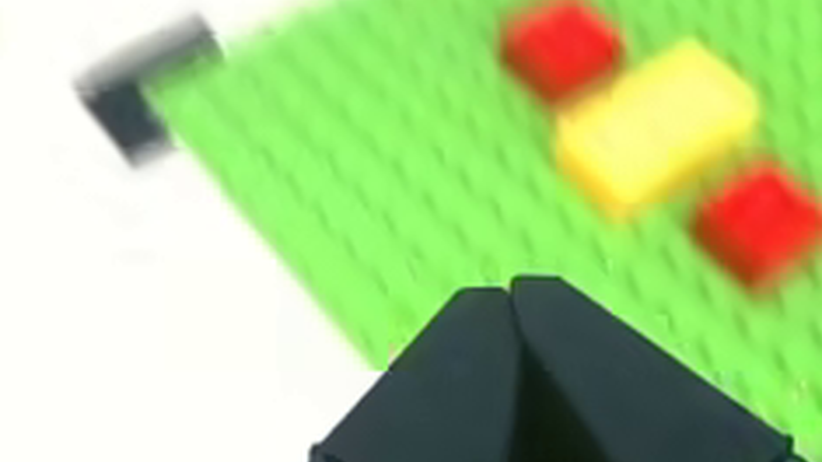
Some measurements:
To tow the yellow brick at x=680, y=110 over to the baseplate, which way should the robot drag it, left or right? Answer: Left
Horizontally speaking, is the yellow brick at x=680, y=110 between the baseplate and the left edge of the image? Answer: No
